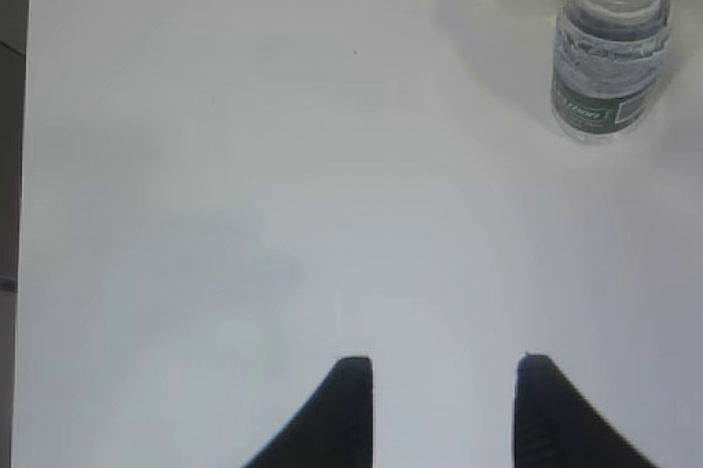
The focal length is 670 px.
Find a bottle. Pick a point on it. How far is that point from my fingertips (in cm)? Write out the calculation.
Where the fingertips would meet: pixel (441, 406), depth ≈ 12.0 cm
Bottle: pixel (614, 18), depth ≈ 31.3 cm
Ahead = object depth - fingertip depth = 31.3 - 12.0 = 19.3 cm
Right of the fingertips ≈ 8.3 cm
Down from the fingertips ≈ -12.8 cm
Distance = √(ahead² + right² + down²) = √(19.3² + 8.3² + (-12.8)²) = 24.6 cm
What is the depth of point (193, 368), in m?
0.455
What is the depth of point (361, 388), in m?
0.103
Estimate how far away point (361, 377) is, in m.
0.108
